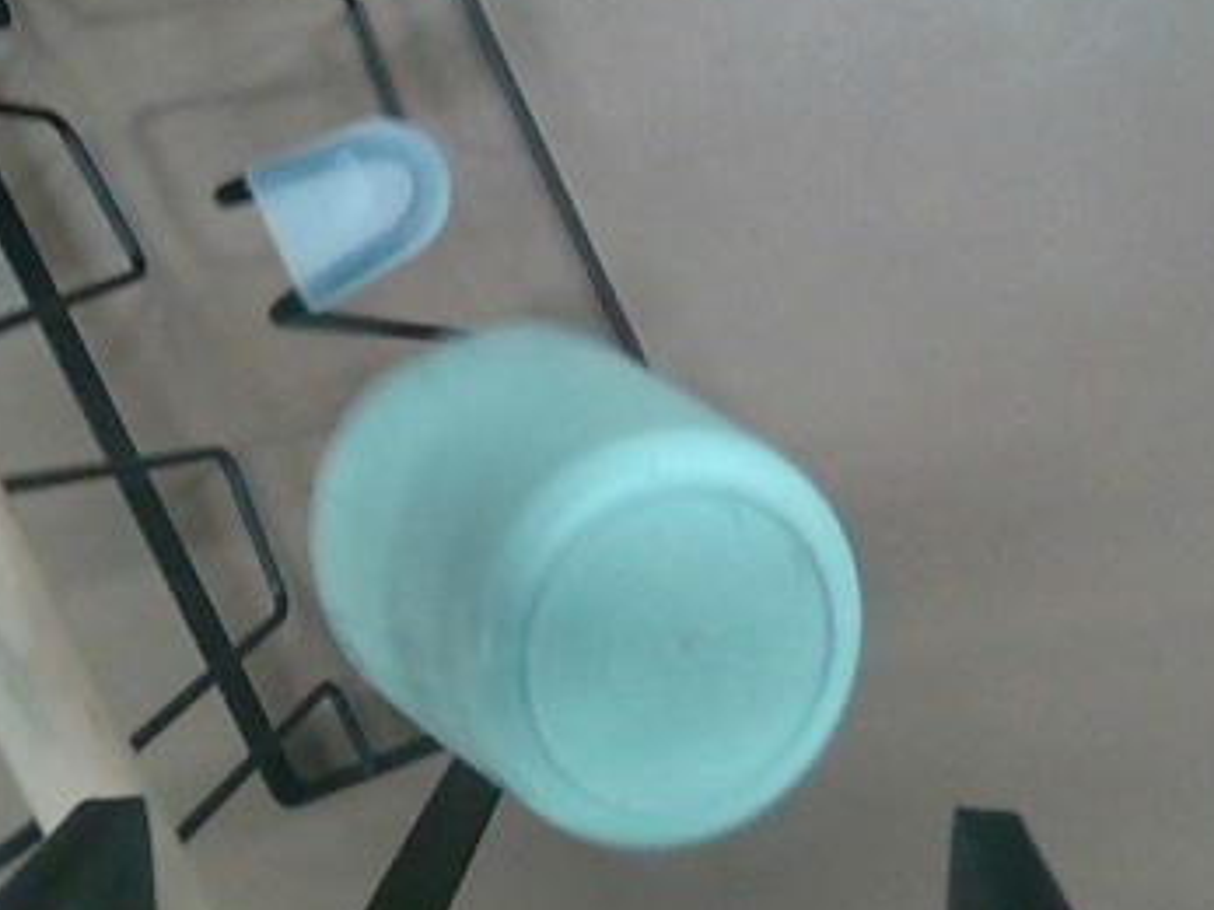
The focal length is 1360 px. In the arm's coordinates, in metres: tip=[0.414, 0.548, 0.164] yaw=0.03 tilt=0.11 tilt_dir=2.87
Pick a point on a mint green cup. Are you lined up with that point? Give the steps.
Mint green cup: at (600, 593)
Spot straight below the gripper: (582, 785)
Gap right in the picture ≈ 0.003 m
Gap up in the picture ≈ 0.025 m
Picture right, in the arm's axes = (cos(yaw), sin(yaw)) = (cos(0.03), sin(0.03)) = (1.000, 0.030)
Picture up, in the arm's axes = (-sin(yaw), cos(yaw)) = (-0.030, 1.000)
Move = gap right × picture right + gap up × picture up = 0.003 × (1.000, 0.030) + 0.025 × (-0.030, 1.000) = (0.002, 0.025) m
New position = tip + move = (0.414, 0.548) + (0.002, 0.025) = (0.416, 0.573) m
Distance to move = √(0.002² + 0.025²) = 0.025 m
Lined up (within 0.02 m)? 0.025 ≥ 0.02, so no
